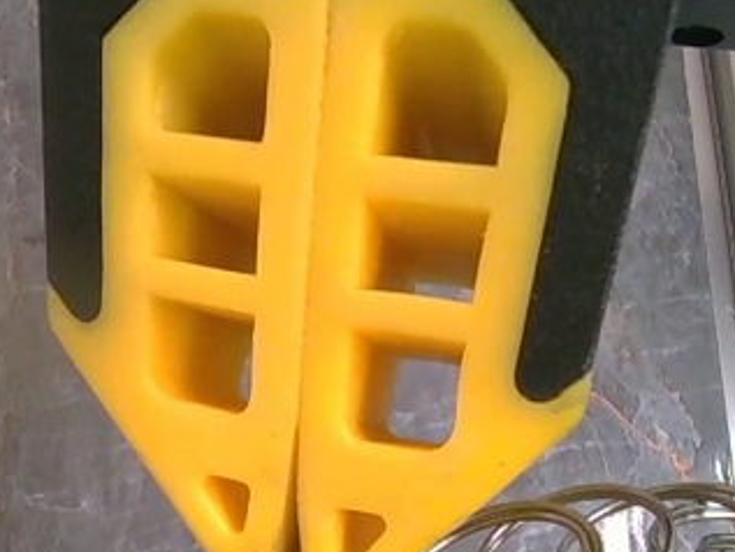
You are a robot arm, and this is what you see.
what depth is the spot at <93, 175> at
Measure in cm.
8.1 cm
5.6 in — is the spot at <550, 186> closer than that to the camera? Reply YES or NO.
YES
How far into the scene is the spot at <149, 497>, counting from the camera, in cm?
25.6 cm
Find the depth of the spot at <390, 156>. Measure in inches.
3.2 in
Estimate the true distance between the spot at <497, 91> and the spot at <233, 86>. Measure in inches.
1.0 in
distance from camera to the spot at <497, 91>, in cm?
7.6 cm
